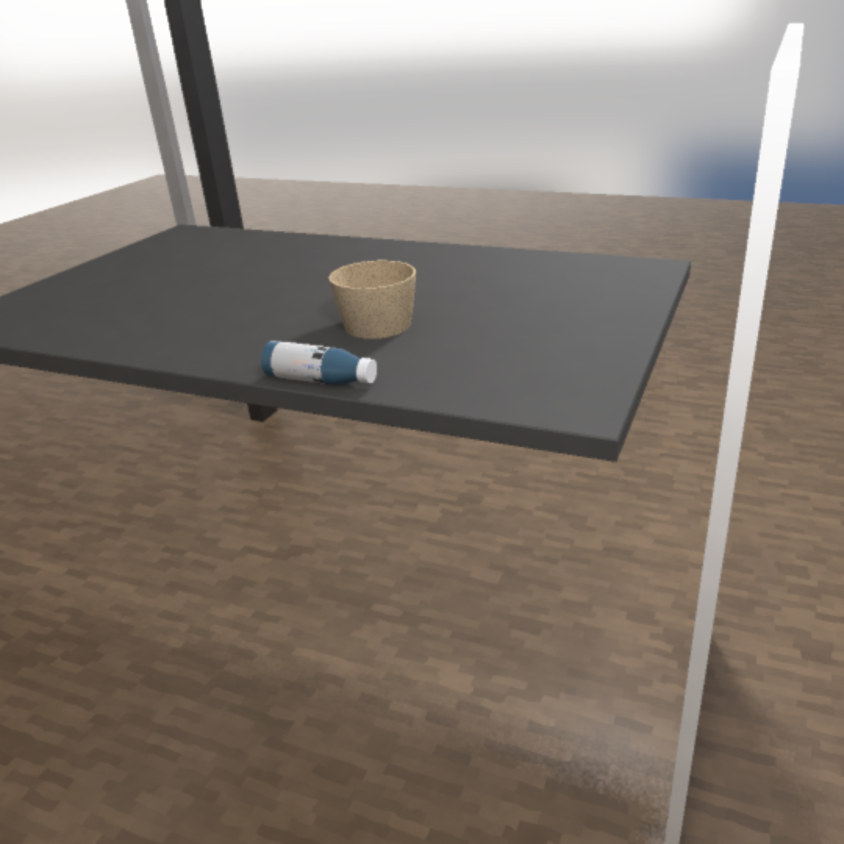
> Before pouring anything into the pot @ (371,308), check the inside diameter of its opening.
Around 11.9 centimetres
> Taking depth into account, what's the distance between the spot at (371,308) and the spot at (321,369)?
Around 15.9 centimetres
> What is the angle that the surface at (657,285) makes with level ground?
Around 0 degrees
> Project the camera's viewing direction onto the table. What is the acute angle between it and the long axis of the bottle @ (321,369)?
Around 64 degrees
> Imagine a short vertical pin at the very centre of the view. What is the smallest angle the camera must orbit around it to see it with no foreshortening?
Around 29 degrees
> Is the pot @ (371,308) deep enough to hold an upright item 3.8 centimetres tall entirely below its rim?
Yes
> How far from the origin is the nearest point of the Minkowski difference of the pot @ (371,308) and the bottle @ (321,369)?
Around 11.0 centimetres
